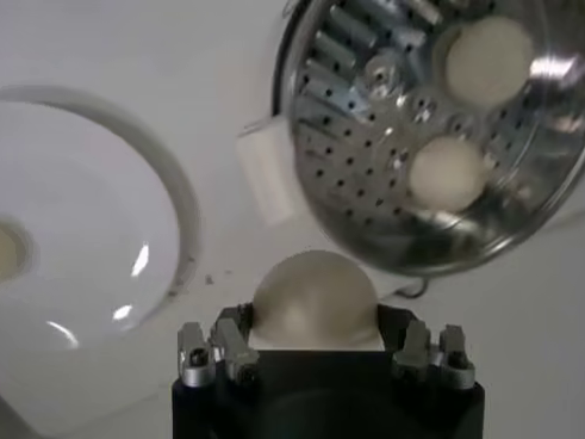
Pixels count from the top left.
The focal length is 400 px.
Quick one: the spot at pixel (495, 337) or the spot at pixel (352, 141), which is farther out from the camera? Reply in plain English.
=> The spot at pixel (495, 337) is further away.
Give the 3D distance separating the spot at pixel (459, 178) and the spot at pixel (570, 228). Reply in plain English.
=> 43.8 centimetres
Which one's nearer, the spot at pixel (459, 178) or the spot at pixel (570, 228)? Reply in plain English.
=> I'd say the spot at pixel (459, 178).
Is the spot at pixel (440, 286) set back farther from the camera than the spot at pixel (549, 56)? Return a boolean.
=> True
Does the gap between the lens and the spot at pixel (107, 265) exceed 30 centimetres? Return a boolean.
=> True
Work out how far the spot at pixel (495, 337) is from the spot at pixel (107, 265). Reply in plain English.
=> The distance is about 67.0 centimetres.
